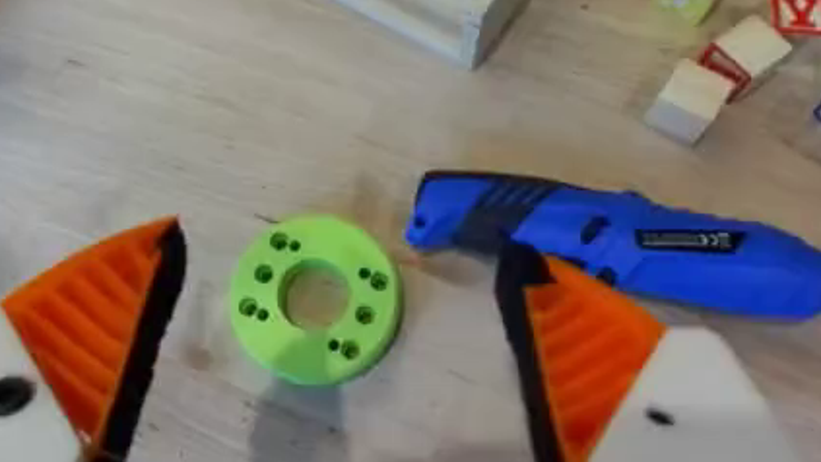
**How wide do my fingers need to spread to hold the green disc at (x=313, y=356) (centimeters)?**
9.0 centimeters

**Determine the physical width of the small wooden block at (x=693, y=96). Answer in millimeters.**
29 millimeters

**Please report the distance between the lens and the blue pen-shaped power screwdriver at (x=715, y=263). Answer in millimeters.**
325 millimeters

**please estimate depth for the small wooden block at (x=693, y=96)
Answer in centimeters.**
37.4 centimeters

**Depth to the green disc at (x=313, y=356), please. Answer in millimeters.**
354 millimeters

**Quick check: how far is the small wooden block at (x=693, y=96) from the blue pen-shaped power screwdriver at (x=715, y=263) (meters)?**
0.099 meters

